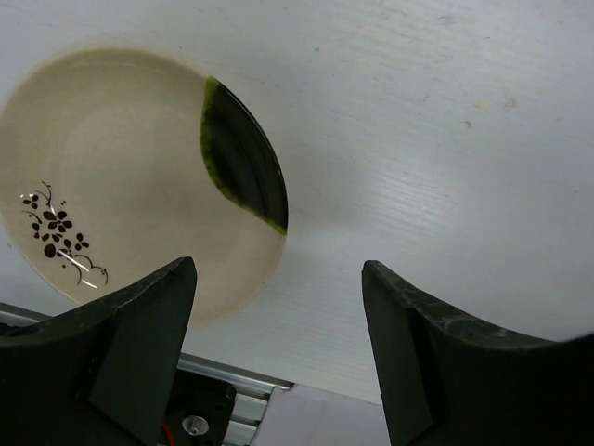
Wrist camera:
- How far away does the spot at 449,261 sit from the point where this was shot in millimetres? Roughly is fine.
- ~204 mm.
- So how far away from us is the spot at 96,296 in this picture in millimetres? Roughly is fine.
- ~221 mm.
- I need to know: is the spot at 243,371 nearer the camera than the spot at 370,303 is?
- No.
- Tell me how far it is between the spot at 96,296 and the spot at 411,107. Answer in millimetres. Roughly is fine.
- ~208 mm.
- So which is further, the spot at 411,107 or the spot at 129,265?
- The spot at 129,265.
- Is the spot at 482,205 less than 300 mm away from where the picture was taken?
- Yes.
